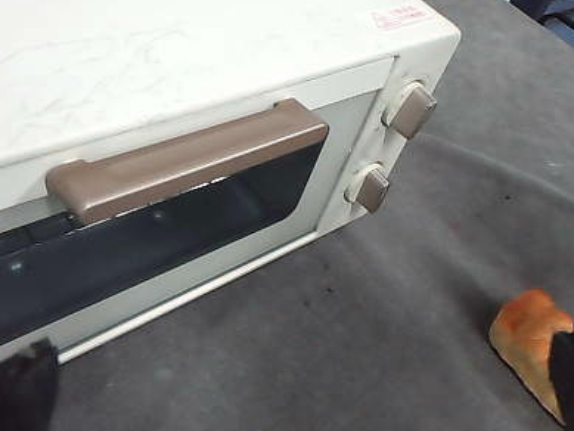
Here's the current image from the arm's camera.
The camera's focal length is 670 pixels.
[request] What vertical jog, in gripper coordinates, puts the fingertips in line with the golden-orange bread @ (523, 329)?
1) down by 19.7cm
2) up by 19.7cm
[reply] 1) down by 19.7cm
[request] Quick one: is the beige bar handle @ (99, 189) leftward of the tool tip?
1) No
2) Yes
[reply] 2) Yes
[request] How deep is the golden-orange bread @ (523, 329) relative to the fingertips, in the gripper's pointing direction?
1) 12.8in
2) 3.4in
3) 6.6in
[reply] 1) 12.8in
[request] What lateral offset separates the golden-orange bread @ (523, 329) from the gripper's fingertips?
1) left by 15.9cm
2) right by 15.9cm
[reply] 2) right by 15.9cm
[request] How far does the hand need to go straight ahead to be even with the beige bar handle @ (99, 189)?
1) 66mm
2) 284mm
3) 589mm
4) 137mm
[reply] 4) 137mm
